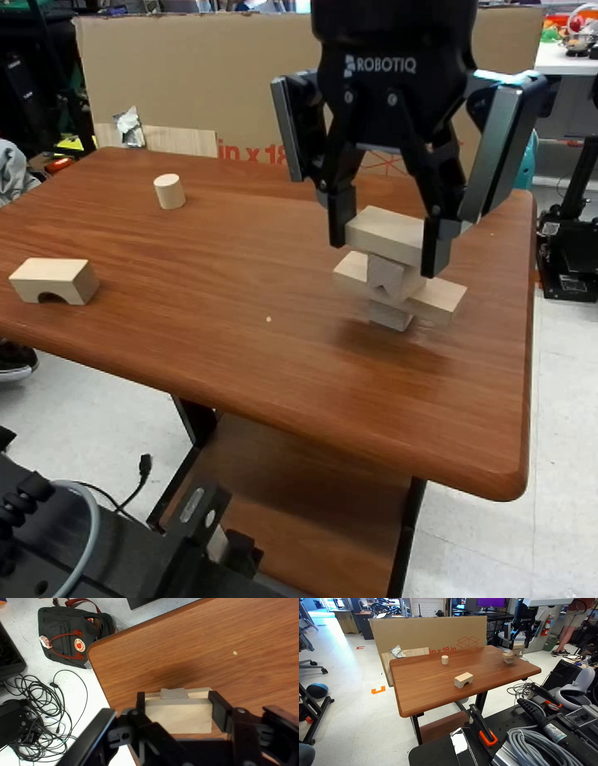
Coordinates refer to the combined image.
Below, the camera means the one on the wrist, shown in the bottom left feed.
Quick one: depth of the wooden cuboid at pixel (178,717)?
0.156 m
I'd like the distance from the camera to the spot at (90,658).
0.237 m
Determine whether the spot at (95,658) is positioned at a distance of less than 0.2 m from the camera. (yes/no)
no
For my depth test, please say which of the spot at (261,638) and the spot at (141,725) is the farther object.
the spot at (261,638)
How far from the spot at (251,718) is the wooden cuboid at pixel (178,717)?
0.058 m
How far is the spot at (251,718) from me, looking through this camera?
0.122 m
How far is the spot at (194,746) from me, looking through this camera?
0.091 m
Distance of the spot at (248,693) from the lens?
0.226 m
